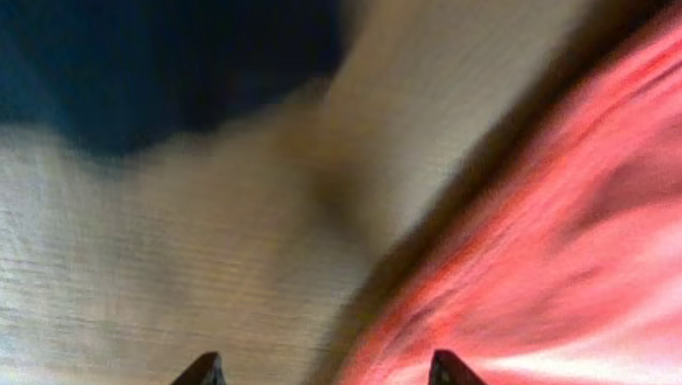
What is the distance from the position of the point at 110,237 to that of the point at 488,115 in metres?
0.07

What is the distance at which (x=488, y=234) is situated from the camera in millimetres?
106

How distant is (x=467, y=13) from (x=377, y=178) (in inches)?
1.27

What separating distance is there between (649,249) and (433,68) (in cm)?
6.2

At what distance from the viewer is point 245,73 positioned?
0.291 ft

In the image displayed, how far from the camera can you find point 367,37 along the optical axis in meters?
0.09

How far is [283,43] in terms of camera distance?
3.42 inches

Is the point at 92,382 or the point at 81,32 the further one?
the point at 92,382

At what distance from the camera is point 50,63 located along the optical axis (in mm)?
85

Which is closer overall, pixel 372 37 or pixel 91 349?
pixel 372 37

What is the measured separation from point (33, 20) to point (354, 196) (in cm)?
6.1

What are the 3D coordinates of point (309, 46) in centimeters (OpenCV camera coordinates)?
(-0.5, -2.4, 8.7)

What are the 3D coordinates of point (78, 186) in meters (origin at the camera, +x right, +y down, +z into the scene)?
(-0.048, -0.001, 0.096)

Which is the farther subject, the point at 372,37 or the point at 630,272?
the point at 630,272

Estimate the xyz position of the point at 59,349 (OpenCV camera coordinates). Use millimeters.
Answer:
(-60, 33, 112)

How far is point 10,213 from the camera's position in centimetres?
9.7

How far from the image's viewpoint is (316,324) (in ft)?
0.37

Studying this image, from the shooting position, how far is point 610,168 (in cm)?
10.1

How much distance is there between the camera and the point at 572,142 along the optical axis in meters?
0.10

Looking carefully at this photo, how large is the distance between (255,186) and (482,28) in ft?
0.16

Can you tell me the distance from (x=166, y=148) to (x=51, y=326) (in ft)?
0.16
